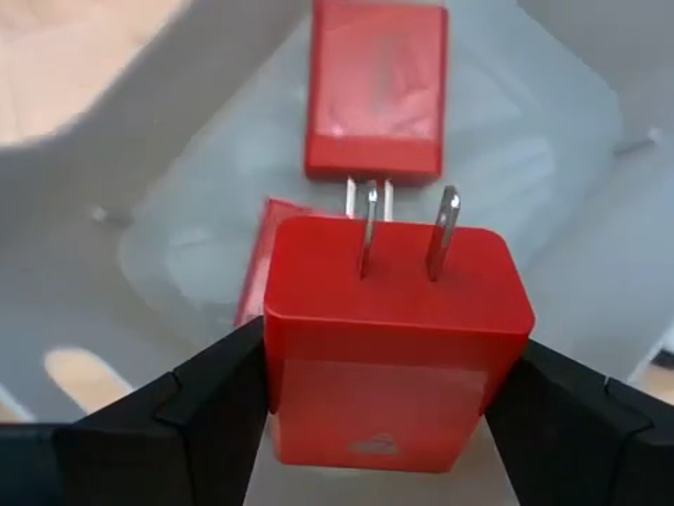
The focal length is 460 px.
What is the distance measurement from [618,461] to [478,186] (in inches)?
5.11

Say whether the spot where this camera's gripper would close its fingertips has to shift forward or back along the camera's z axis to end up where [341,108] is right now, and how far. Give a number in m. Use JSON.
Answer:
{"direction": "forward", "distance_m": 0.042}

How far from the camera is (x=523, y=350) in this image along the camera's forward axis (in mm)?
81

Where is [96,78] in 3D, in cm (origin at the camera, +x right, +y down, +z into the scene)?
(-9.4, -6.8, 17.4)

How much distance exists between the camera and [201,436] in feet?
0.203

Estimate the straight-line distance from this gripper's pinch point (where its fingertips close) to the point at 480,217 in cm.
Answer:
8.7

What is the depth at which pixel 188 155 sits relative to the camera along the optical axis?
171 millimetres

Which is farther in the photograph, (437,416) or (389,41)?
(389,41)

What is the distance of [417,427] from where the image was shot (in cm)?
9.5

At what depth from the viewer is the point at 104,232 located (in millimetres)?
162

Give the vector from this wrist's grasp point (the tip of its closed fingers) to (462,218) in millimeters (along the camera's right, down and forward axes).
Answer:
(40, -33, 65)

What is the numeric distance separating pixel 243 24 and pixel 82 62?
0.222 ft

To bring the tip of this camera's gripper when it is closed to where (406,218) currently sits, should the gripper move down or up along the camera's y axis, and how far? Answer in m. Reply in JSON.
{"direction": "up", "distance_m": 0.033}

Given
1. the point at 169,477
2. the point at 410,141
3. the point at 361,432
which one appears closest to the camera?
the point at 169,477

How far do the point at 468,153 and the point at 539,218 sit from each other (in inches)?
1.46

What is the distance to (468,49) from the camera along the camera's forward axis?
17.9 centimetres

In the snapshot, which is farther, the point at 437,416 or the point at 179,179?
the point at 179,179

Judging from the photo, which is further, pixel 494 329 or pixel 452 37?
pixel 452 37

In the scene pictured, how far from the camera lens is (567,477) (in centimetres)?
6.9

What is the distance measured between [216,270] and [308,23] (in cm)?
10.2

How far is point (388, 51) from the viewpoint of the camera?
0.152 m

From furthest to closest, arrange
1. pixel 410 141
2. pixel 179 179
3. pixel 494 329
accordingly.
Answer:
pixel 179 179 > pixel 410 141 > pixel 494 329

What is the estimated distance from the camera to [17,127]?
172 millimetres

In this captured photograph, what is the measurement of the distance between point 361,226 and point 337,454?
0.173ft

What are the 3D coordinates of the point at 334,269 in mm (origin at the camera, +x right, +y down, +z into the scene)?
(0, 3, 83)

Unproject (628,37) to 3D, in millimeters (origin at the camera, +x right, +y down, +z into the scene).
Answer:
(101, -75, 158)
